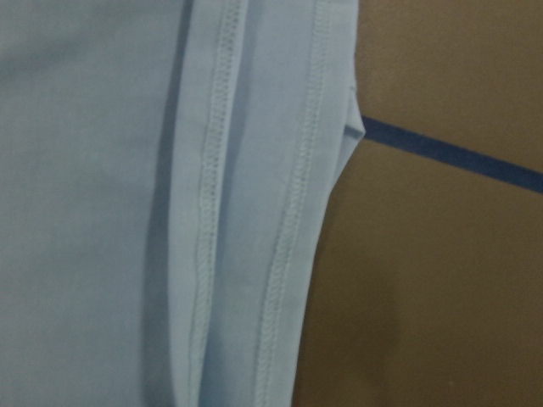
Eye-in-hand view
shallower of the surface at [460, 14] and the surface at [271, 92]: The surface at [271, 92]
